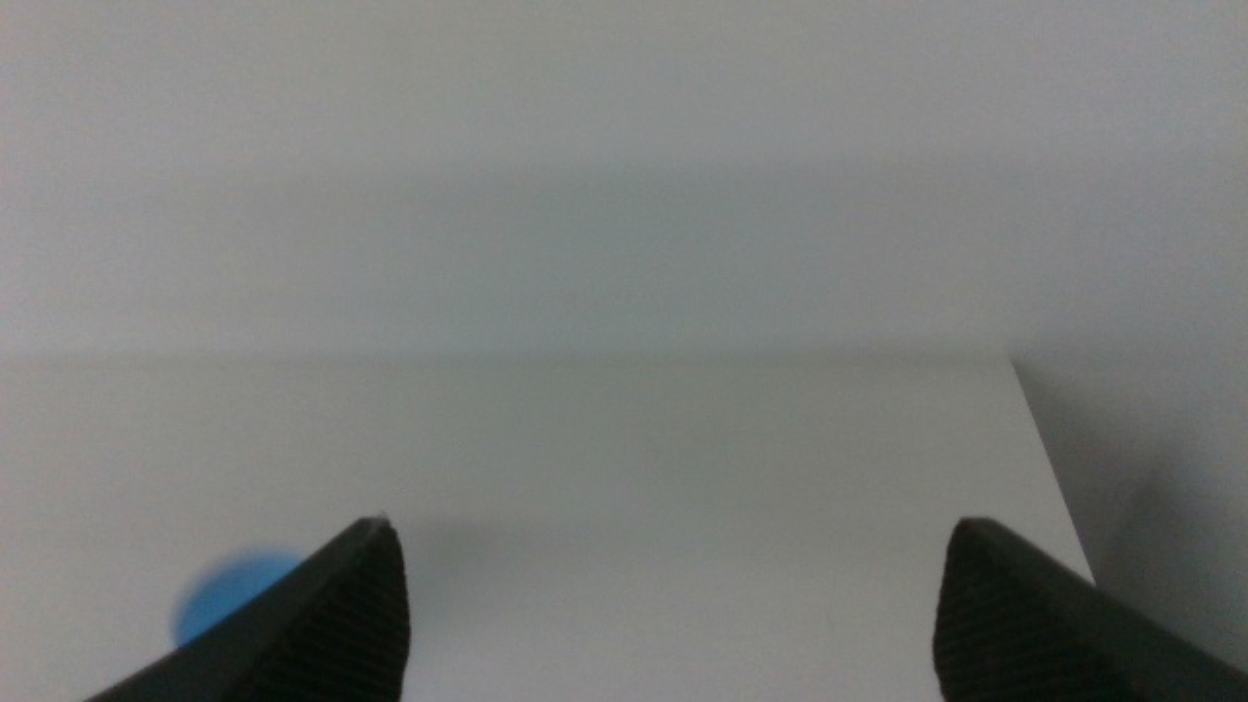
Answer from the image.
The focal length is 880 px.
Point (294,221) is 5.3 in above the table.
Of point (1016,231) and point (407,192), point (407,192) is higher.
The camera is 17.4 in above the table.
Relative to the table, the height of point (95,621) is 0.0 in.
